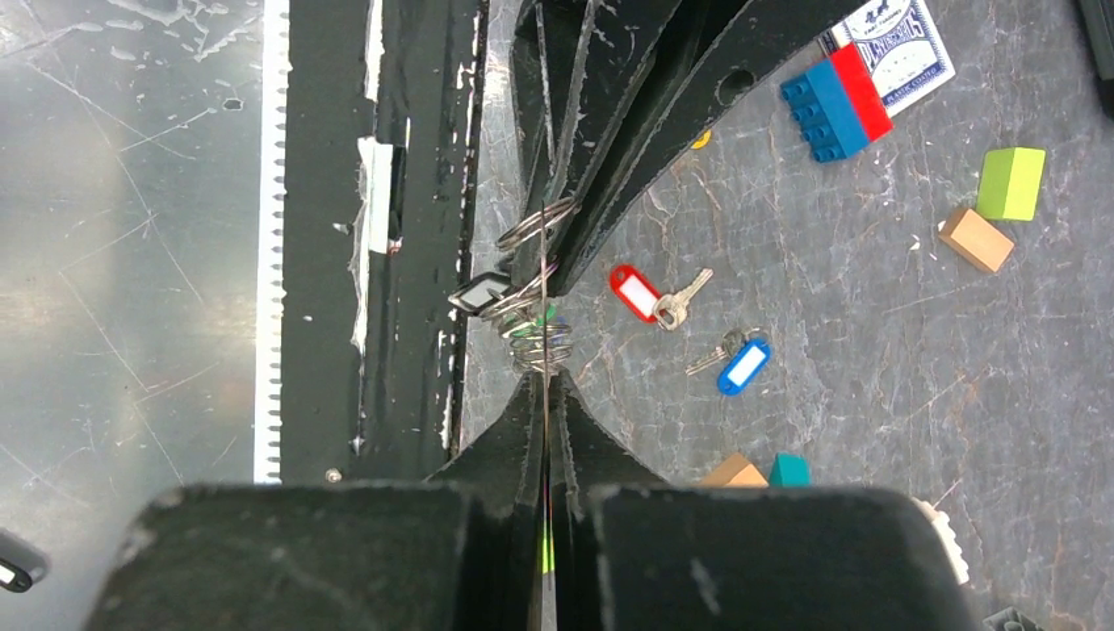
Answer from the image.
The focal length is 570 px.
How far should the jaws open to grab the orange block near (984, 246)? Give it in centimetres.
Roughly 2.9 centimetres.
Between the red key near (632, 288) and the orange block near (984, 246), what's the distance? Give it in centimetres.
Roughly 26.9 centimetres.
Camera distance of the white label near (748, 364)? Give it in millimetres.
Roughly 413 millimetres.
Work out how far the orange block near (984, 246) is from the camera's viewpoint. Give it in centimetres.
Roughly 41.8 centimetres.
